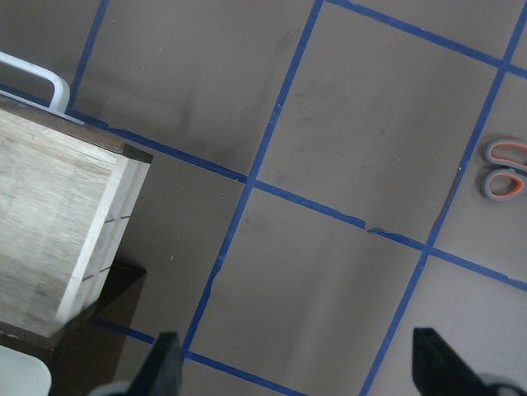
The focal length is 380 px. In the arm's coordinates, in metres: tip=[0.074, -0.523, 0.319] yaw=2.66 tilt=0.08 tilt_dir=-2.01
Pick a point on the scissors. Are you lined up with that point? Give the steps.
Scissors: pixel (504, 183)
Going straight down, the gripper lands at: (278, 238)
Gap right in the picture ~ 0.282 m
Gap up in the picture ~ 0.062 m
Picture right, in the arm's axes = (cos(yaw), sin(yaw)) = (cos(2.66), sin(2.66)) = (-0.886, 0.463)
Picture up, in the arm's axes = (-sin(yaw), cos(yaw)) = (-0.463, -0.886)
Move = gap right * picture right + gap up * picture up = 0.282 * (-0.886, 0.463) + 0.062 * (-0.463, -0.886) = (-0.279, 0.076) m
Target = tip + move = (0.074, -0.523) + (-0.279, 0.076) = (-0.205, -0.447) m
Distance to move = sqrt((-0.279)**2 + 0.076**2) = 0.289 m
Lined up (within 0.02 m)? 0.289 >= 0.02, so no
